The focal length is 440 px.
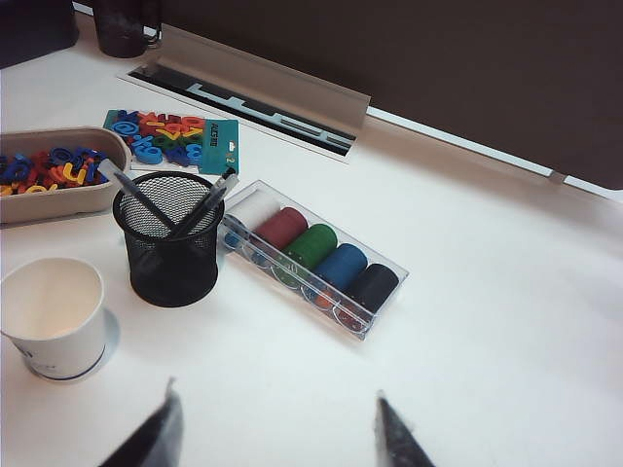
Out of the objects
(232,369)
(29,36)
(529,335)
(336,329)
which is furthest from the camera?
(29,36)

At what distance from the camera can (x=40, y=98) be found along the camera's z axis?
0.617 meters

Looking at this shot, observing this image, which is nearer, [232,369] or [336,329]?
[232,369]

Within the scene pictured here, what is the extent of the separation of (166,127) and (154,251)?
0.293 m

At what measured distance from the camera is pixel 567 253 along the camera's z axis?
589 millimetres

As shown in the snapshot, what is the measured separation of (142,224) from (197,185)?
0.065m

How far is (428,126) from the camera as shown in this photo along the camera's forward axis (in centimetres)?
71.4

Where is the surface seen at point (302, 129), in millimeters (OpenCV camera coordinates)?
(-23, -158, 684)

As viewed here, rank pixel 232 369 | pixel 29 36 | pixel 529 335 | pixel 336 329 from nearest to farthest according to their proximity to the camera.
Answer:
pixel 232 369
pixel 336 329
pixel 529 335
pixel 29 36

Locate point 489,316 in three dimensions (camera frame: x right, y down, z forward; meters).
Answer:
(0.188, 0.093, 0.487)

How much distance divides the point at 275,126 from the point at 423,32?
250mm

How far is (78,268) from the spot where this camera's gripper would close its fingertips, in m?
0.302

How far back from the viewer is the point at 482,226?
1.959 feet

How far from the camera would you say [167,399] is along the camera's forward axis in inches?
14.28

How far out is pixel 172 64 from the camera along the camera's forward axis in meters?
0.752

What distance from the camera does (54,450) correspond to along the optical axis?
321 millimetres

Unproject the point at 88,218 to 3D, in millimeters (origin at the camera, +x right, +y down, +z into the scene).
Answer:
(-248, -15, 481)

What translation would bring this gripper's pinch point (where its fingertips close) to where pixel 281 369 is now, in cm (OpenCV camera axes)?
(-2.3, 8.6, 30.3)

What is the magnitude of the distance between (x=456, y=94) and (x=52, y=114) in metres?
0.570

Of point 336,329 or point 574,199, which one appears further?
point 574,199

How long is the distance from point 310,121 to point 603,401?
0.527 metres

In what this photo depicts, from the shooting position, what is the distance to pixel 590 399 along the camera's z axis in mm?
435

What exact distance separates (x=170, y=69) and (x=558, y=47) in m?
0.583

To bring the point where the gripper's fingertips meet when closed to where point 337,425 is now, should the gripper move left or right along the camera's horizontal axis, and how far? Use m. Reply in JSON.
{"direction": "right", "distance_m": 0.026}

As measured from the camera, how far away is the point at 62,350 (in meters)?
0.309

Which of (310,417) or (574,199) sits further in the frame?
(574,199)

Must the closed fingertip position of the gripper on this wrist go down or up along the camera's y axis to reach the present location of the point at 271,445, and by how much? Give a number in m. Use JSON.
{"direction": "down", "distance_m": 0.131}
